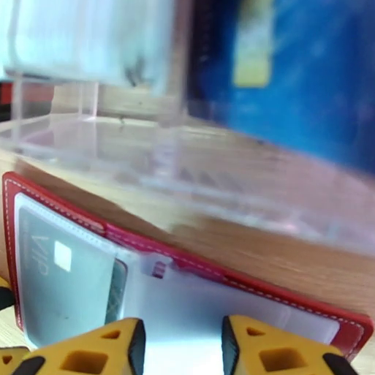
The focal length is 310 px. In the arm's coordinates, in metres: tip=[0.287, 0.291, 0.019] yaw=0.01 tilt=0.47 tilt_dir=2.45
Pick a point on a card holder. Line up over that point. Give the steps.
Card holder: at (185, 256)
Spot straight below the gripper: (192, 319)
Error right in the image ≈ -0.005 m
Error up in the image ≈ 0.021 m
Image right, in the arm's axes = (cos(yaw), sin(yaw)) = (cos(0.01), sin(0.01)) = (1.000, 0.010)
Image up, in the arm's axes = (-sin(yaw), cos(yaw)) = (-0.010, 1.000)
Move = error right * image right + error up * image up = -0.005 * (1.000, 0.010) + 0.021 * (-0.010, 1.000) = (-0.005, 0.021) m
Target = tip + move = (0.287, 0.291) + (-0.005, 0.021) = (0.282, 0.312) m
Distance to move = sqrt((-0.005)^2 + 0.021^2) = 0.022 m
Lined up to begin with (within 0.02 m)? 0.022 >= 0.02, so no
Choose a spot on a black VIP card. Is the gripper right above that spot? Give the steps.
Black VIP card: at (59, 281)
Spot straight below the gripper: (192, 319)
Error right in the image ≈ -0.057 m
Error up in the image ≈ 0.002 m
Image right, in the arm's axes = (cos(yaw), sin(yaw)) = (cos(0.01), sin(0.01)) = (1.000, 0.010)
Image up, in the arm's axes = (-sin(yaw), cos(yaw)) = (-0.010, 1.000)
Move = error right * image right + error up * image up = -0.057 * (1.000, 0.010) + 0.002 * (-0.010, 1.000) = (-0.057, 0.001) m
Target = tip + move = (0.287, 0.291) + (-0.057, 0.001) = (0.230, 0.292) m
Distance to move = sqrt((-0.057)^2 + 0.001^2) = 0.057 m
Lined up (within 0.02 m)? 0.057 >= 0.02, so no
